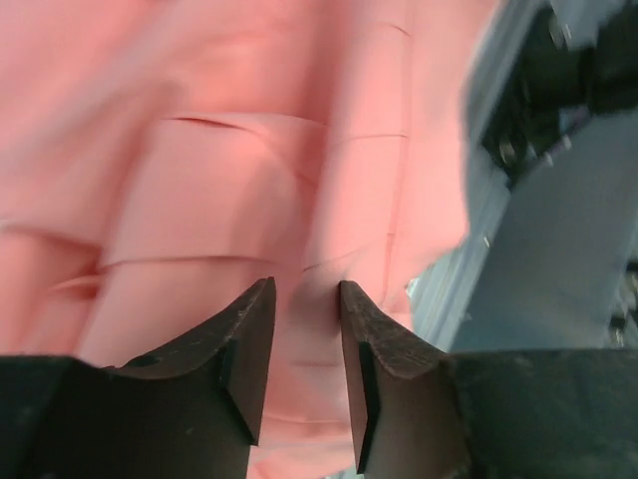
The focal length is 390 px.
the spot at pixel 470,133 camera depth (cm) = 38.0
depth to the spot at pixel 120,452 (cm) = 4.2
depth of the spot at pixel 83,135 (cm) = 18.5
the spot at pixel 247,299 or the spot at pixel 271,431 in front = spot at pixel 247,299
